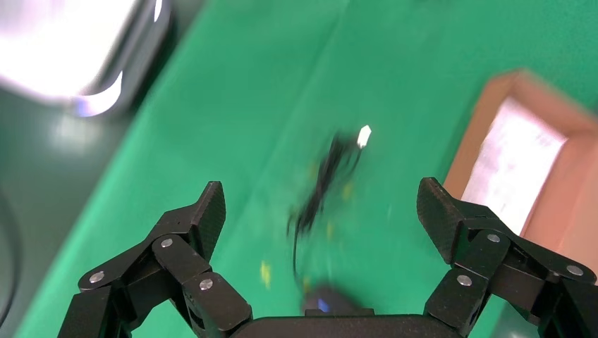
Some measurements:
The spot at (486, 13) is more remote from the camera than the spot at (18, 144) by 13.1 cm.
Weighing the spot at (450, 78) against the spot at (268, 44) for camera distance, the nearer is the spot at (268, 44).
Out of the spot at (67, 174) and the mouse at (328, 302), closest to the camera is the spot at (67, 174).
